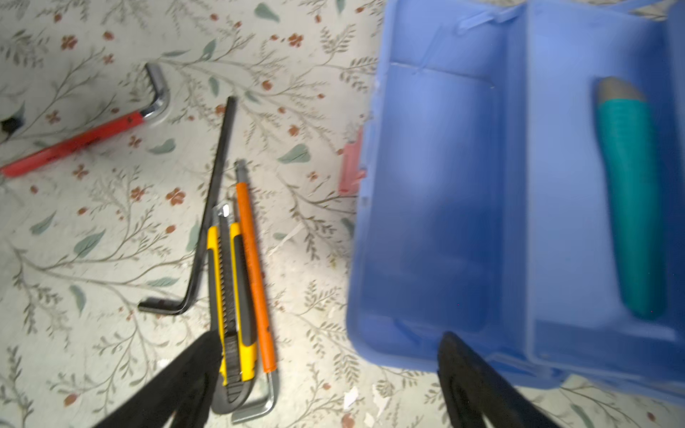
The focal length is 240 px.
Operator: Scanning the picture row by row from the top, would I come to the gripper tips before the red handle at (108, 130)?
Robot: No.
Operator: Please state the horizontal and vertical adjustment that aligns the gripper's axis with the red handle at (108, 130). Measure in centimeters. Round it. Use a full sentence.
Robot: You point straight at the red handle at (108, 130) after moving 21 cm to the left and 5 cm up.
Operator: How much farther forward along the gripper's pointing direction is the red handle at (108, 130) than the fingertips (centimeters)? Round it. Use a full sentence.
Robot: The forward distance from the fingertips along the approach axis to the red handle at (108, 130) is 18 cm.
